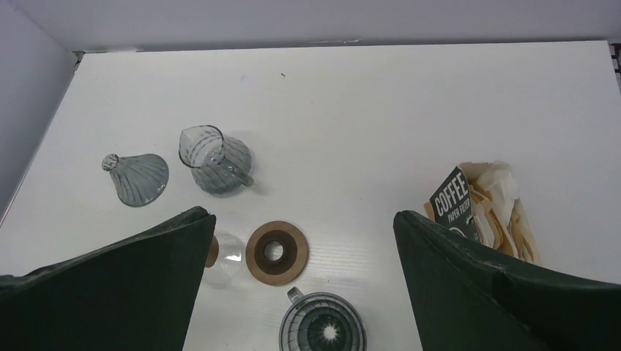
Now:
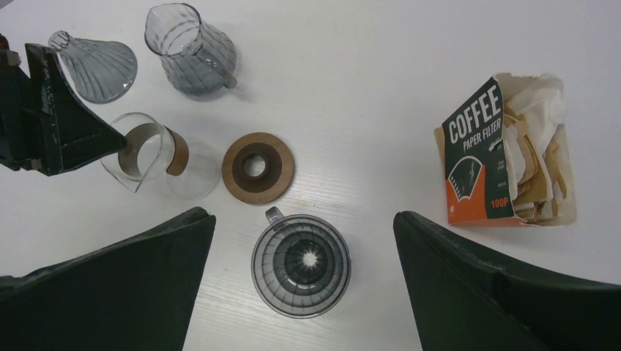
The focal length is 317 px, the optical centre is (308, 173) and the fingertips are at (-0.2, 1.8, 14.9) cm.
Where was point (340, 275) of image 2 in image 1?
[357, 345]
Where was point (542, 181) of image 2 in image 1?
[509, 248]
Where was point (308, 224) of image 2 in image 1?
[325, 300]
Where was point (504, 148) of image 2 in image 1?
[475, 222]
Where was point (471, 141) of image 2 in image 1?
[453, 215]
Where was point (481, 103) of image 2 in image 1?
[454, 185]
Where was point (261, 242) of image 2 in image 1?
[285, 320]
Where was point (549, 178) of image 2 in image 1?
[514, 244]
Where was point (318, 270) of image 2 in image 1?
[339, 343]
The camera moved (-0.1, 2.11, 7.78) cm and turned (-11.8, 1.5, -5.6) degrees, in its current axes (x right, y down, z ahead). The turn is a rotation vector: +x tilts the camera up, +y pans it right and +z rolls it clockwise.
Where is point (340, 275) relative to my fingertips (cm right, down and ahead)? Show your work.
Match in image 1: (357, 345)
Lens distortion: small
With the camera's turn undone = (357, 345) rotated by (11.8, -1.5, 5.6) degrees = (332, 271)
Parallax in x = 332 - 340 = -8 px, too small to triangulate
Depth by eye ≈ 33.4 cm
Right of the camera = (x - centre x) · depth / focal length = (340 - 308) · 33.4 / 317 = 3.4 cm
Down from the camera = (y - centre y) · depth / focal length = (275 - 173) · 33.4 / 317 = 10.7 cm
From the fingertips = (right, down, depth) - fingertips = (3.4, 10.7, 33.4) - (-0.2, 1.8, 14.9) = (3.6, 8.9, 18.5) cm
Would closing now pinch that exact spot? no
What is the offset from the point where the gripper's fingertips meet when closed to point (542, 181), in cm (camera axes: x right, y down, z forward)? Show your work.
Match in image 1: (509, 248)
Lens distortion: small
With the camera's turn undone = (509, 248) rotated by (11.8, -1.5, 5.6) degrees = (487, 199)
Parallax in x = 487 - 542 = -55 px
Pixels from centre = 487 - 308 = 179 px
Depth = (focal length · move right - pixels from centre · move ahead) / parallax = (317 · (-0.1) - 179 · 7.78) / (-55) = (-31.7 - 1392.62) / (-55) = -1424.32 / (-55) = 25.9 cm
Right of the camera ≈ 19.4 cm
Down from the camera ≈ 0.6 cm
From the fingertips = (right, down, depth) - fingertips = (19.4, 0.6, 25.9) - (-0.2, 1.8, 14.9) = (19.6, -1.2, 11.0) cm
Would closing now pinch that exact spot? no
